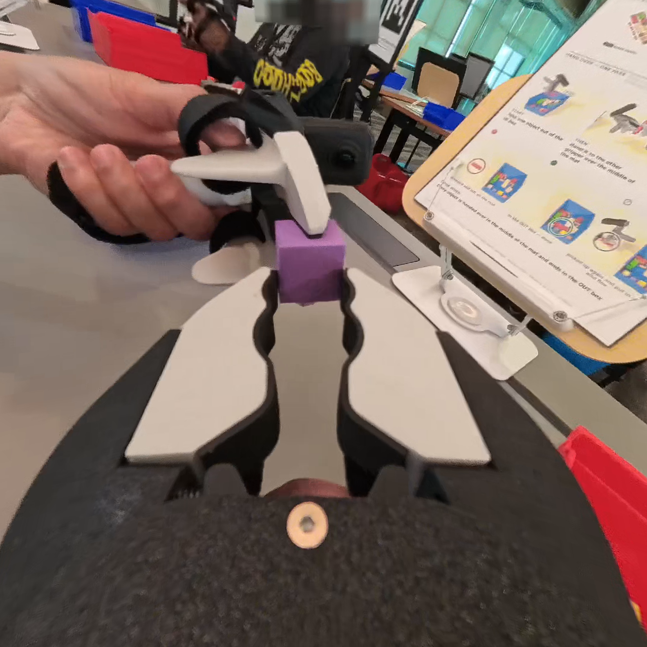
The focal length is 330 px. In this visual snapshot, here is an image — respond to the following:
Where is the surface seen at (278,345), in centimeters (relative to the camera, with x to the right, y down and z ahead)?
(-5.2, 2.2, 36.9)

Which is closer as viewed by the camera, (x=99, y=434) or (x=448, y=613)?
(x=448, y=613)

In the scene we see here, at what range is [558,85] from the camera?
1.301 ft

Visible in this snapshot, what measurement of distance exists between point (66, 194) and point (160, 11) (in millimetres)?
4532

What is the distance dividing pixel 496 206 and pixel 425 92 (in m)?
2.722

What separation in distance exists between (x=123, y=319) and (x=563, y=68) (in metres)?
0.594

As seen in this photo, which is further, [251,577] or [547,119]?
[547,119]

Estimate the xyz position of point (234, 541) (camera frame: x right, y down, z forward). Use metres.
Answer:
(-0.013, 0.031, 0.050)

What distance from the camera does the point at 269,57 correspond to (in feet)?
3.486

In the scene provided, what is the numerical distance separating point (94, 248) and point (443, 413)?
16.83 inches

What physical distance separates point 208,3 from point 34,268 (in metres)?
0.992

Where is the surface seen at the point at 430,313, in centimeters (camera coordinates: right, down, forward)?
(16.3, -2.0, 51.5)

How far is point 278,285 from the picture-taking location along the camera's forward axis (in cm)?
12.9

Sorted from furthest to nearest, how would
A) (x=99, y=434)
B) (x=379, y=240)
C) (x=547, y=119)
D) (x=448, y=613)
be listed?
(x=379, y=240), (x=547, y=119), (x=99, y=434), (x=448, y=613)

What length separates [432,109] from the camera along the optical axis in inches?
87.76

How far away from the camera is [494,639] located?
0.044 meters

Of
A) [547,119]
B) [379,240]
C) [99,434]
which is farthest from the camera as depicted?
[379,240]

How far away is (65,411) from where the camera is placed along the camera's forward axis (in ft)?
0.819

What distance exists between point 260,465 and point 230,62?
119.5 cm

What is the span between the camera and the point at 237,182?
172 mm

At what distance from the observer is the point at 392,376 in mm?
81

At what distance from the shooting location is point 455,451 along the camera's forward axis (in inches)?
2.62
